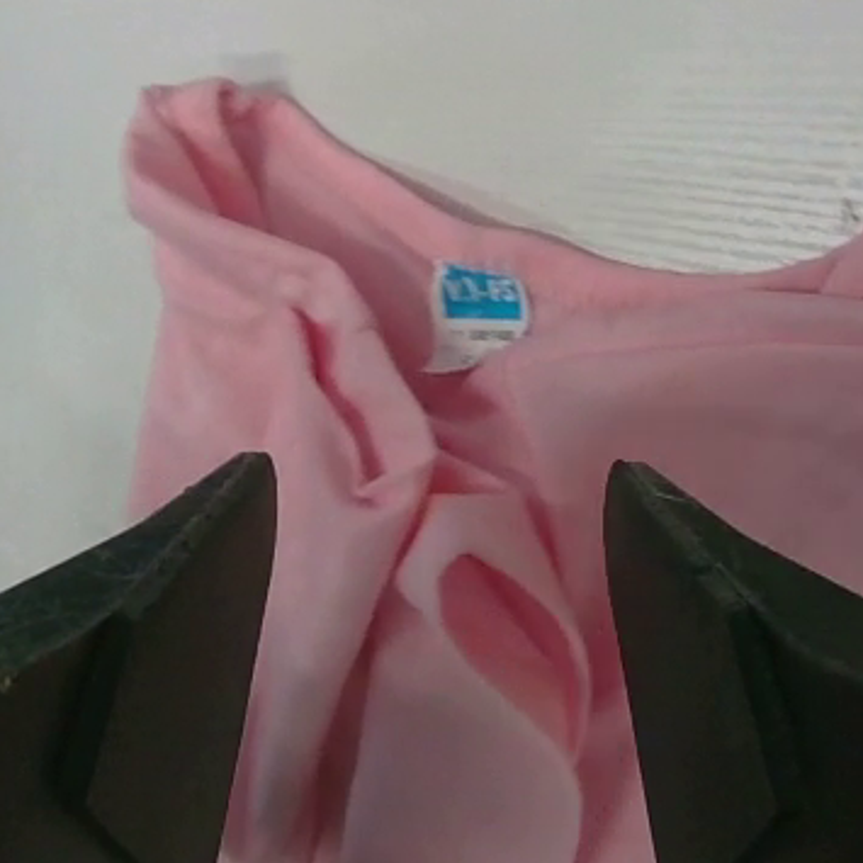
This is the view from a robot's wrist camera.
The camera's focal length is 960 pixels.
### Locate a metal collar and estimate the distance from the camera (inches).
I can't answer that: there isn't a metal collar in the photo.

